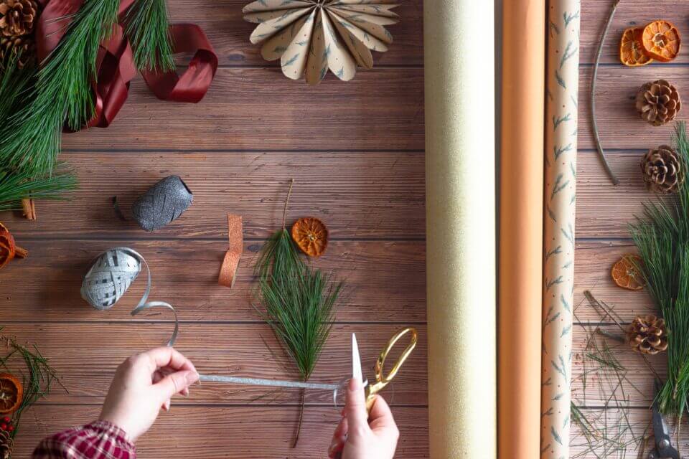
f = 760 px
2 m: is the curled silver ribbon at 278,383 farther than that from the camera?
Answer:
no
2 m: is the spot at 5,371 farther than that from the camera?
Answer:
no
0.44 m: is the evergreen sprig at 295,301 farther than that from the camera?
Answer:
yes
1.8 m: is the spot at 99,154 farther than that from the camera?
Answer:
no
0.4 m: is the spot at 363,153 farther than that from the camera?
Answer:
yes
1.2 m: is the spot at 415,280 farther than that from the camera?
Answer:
no
